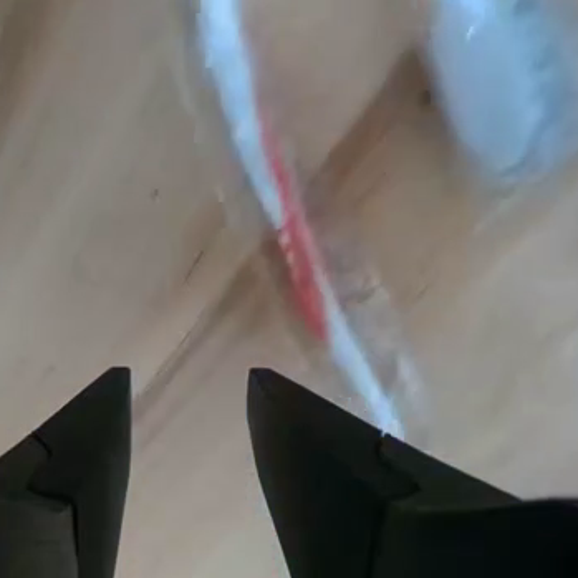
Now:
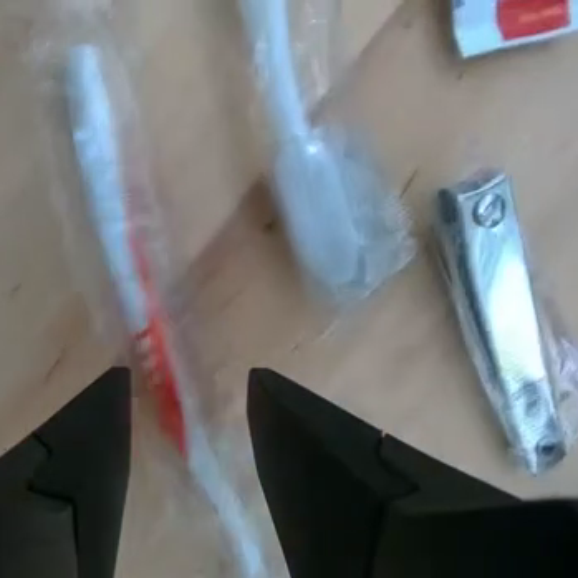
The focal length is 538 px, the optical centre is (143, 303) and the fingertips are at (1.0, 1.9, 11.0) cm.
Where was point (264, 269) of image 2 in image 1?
[420, 146]
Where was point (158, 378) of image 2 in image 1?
[297, 272]
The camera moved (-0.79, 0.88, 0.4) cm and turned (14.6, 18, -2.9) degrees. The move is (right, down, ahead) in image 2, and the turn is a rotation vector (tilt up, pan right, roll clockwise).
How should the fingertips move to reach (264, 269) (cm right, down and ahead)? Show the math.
Same point in image 1: (420, 146)
Lens distortion: small
Without the rotation = (420, 146) rotated by (-14.6, -18, 2.9) degrees = (227, 305)
Shift in x = 227 - 264 = -37 px
Pixels from centre = 227 - 143 = 84 px
Depth = (focal length * move right - pixels from centre * move ahead) / shift = (538 * (-0.79) - 84 * 0.4) / (-37) = (-425.02 - 33.6) / (-37) = -458.62 / (-37) = 12.4 cm
Right of the camera = (x - centre x) * depth / focal length = (264 - 143) * 12.4 / 538 = 2.8 cm
Down from the camera = (y - centre y) * depth / focal length = (269 - 303) * 12.4 / 538 = -0.8 cm
Offset = (right, down, depth) - fingertips = (2.8, -0.8, 12.4) - (1.0, 1.9, 11.0) = (1.8, -2.7, 1.4) cm
If I closed now, would that point be between the fingertips? no
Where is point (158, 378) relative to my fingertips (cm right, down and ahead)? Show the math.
Same point in image 1: (297, 272)
Lens distortion: small
Without the rotation = (297, 272) rotated by (-14.6, -18, 2.9) degrees = (122, 414)
Shift in x = 122 - 158 = -36 px
Pixels from centre = 122 - 143 = -21 px
Depth = (focal length * move right - pixels from centre * move ahead) / shift = (538 * (-0.79) - (-21) * 0.4) / (-36) = (-425.02 - (-8.4)) / (-36) = -416.62 / (-36) = 11.6 cm
Right of the camera = (x - centre x) * depth / focal length = (158 - 143) * 11.6 / 538 = 0.3 cm
Down from the camera = (y - centre y) * depth / focal length = (378 - 303) * 11.6 / 538 = 1.6 cm
Offset = (right, down, depth) - fingertips = (0.3, 1.6, 11.6) - (1.0, 1.9, 11.0) = (-0.7, -0.3, 0.6) cm
If I closed now, would that point be between the fingertips? maybe
